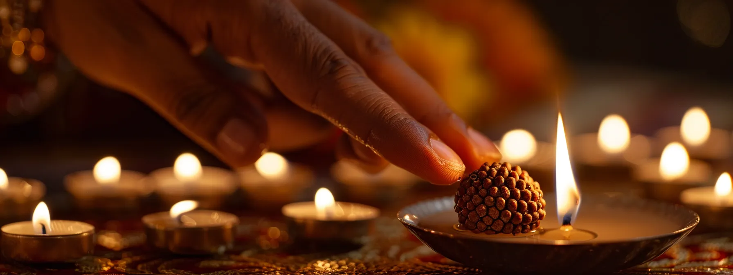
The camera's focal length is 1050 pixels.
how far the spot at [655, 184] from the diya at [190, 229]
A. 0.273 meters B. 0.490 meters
A

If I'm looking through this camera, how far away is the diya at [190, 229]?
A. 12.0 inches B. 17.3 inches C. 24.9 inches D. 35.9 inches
B

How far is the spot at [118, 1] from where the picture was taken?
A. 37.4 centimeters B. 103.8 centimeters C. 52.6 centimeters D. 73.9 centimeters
C

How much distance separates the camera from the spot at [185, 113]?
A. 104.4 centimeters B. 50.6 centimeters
B

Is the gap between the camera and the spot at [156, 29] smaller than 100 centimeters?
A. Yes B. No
A

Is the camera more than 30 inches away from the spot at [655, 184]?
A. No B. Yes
A

